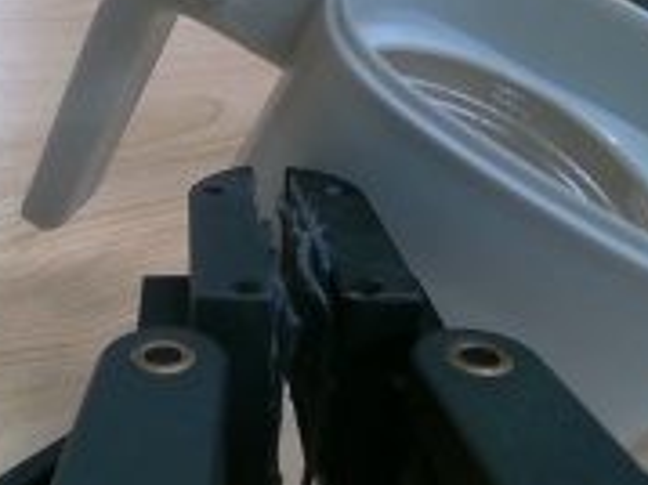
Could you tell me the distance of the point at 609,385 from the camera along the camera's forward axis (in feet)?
0.330

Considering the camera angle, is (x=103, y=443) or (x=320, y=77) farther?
(x=320, y=77)

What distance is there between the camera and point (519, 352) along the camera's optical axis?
7.7 centimetres

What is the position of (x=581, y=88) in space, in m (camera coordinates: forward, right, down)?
(0.147, 0.044, -0.027)

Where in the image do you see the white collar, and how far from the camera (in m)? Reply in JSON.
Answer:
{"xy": [588, 175], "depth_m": 0.143}

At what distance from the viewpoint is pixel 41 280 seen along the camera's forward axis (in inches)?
7.03

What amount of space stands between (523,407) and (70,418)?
0.378 feet

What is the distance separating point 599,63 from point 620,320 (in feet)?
0.213

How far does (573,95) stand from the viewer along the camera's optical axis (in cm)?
14.8

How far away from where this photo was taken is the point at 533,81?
0.147 m

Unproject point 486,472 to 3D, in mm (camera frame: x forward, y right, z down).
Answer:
(62, 12, 17)

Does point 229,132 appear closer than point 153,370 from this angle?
No

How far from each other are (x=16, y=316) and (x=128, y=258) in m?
0.035

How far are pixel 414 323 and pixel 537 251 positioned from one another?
19 mm

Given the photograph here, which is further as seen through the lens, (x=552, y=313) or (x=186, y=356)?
(x=552, y=313)

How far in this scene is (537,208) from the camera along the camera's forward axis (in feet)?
0.290

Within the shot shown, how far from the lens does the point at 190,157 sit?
9.20 inches

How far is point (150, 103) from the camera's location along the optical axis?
0.243 metres
